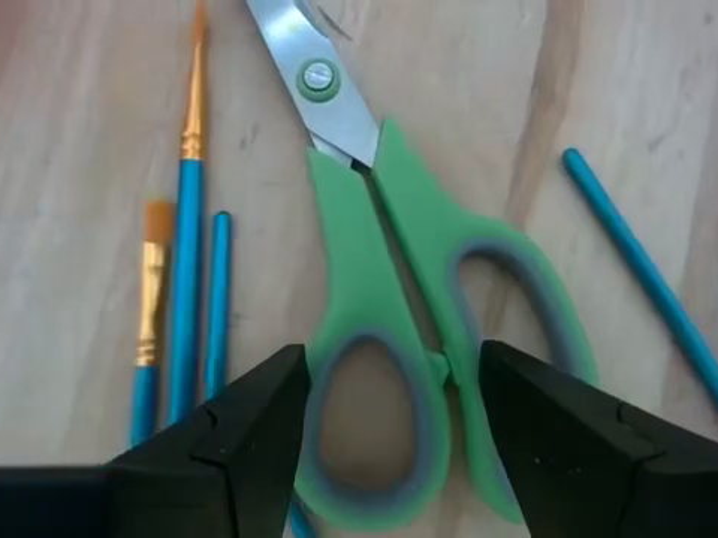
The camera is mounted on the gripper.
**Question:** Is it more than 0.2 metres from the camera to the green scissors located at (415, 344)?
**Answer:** nope

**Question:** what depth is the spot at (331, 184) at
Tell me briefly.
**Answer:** The depth of the spot at (331, 184) is 0.112 metres.

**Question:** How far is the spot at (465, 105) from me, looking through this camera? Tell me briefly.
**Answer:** The spot at (465, 105) lies at roughly 0.119 metres from the camera.

